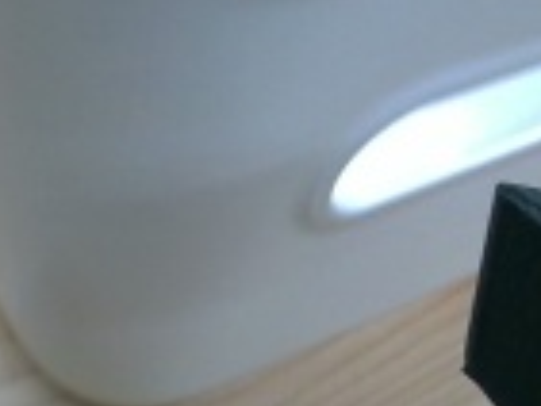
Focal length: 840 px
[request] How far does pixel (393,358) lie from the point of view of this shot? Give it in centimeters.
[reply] 25.1 cm
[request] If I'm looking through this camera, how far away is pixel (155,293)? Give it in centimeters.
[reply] 16.6 cm
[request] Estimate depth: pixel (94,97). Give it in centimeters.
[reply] 12.5 cm
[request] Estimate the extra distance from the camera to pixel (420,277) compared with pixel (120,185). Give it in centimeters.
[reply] 11.1 cm
